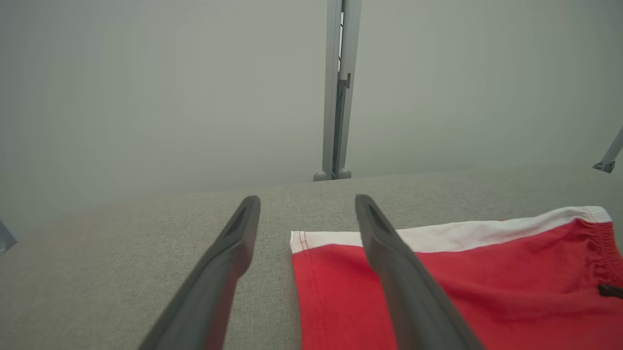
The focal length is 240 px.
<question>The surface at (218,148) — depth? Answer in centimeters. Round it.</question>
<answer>63 cm from the camera.</answer>
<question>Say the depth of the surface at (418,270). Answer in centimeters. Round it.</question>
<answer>Roughly 7 cm from the viewpoint.</answer>
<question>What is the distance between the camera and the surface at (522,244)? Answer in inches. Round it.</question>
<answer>Looks like 9 in.</answer>
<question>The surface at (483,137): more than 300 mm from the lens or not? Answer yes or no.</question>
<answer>yes</answer>
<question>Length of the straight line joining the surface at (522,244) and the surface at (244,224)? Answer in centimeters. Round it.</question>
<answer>Approximately 27 cm.</answer>
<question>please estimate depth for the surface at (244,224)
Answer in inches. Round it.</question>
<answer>Maybe 3 in.</answer>
